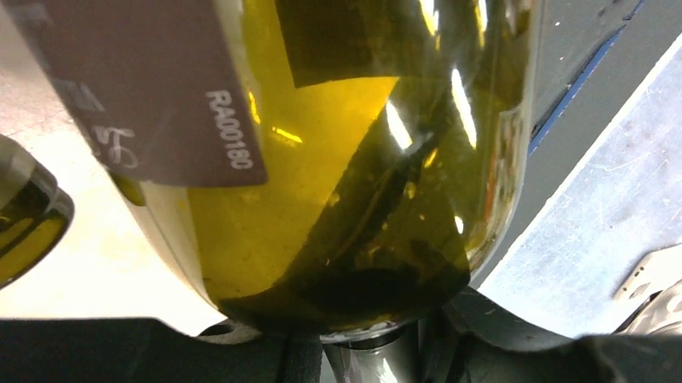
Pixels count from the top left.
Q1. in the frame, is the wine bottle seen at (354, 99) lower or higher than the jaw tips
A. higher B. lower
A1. A.

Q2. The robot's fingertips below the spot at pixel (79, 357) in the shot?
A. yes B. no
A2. B.

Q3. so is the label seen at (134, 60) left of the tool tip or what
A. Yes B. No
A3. A.

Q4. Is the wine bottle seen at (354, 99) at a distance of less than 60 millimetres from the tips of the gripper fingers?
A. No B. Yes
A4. A.

